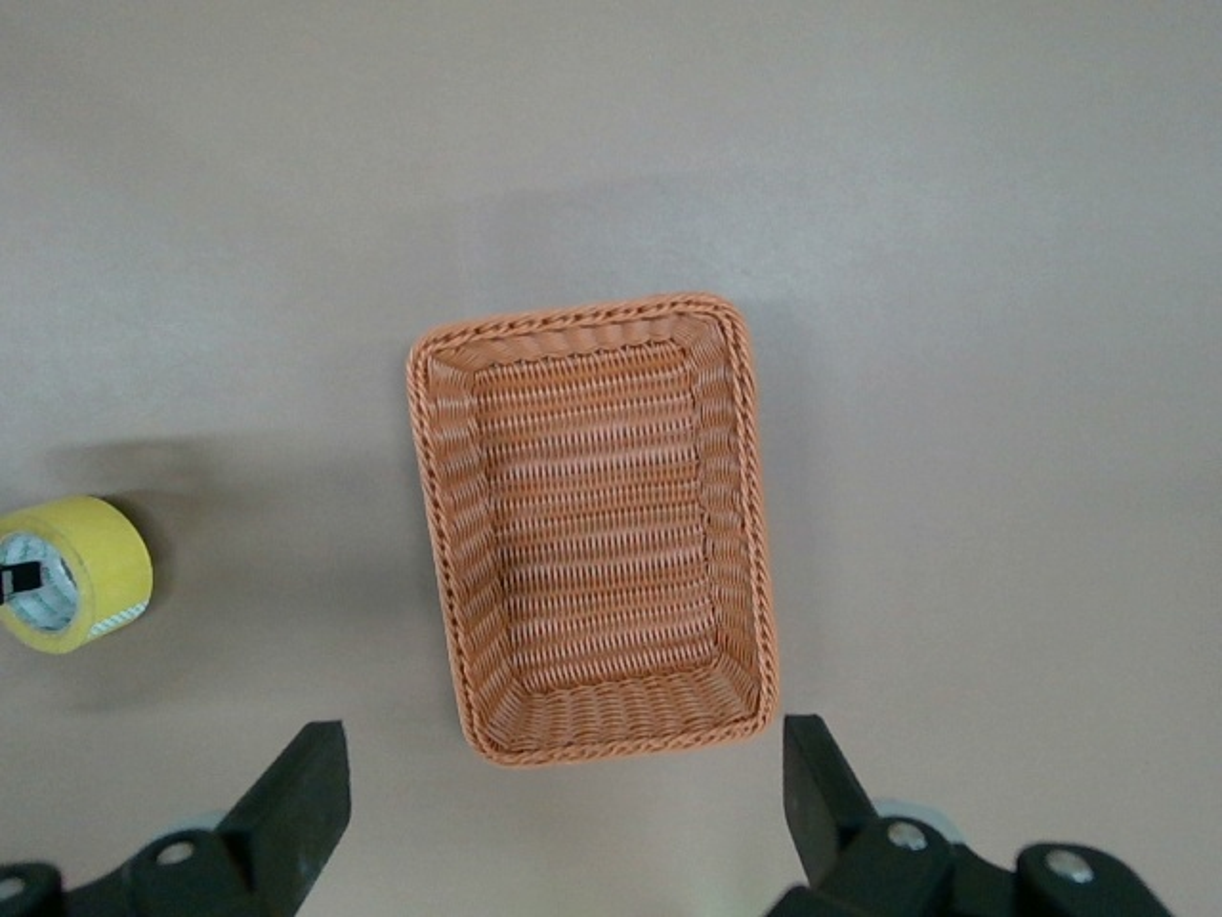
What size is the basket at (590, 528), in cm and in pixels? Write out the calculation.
True size ≈ 33.4 cm
Opposite edges: (571, 310), (627, 753)
Size in the image = sqrt((627 - 571)^2 + (753 - 310)^2) = 447 px
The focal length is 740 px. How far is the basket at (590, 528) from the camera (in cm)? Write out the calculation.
Depth = focal length * true size / size in the image = 740 * 33.4 / 447 = 55.3 cm
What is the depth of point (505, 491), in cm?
58.9
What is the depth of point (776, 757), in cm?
61.5
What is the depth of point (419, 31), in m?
0.540
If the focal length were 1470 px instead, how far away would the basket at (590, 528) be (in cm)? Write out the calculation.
Depth = focal length * true size / size in the image = 1470 * 33.4 / 447 = 109.8 cm
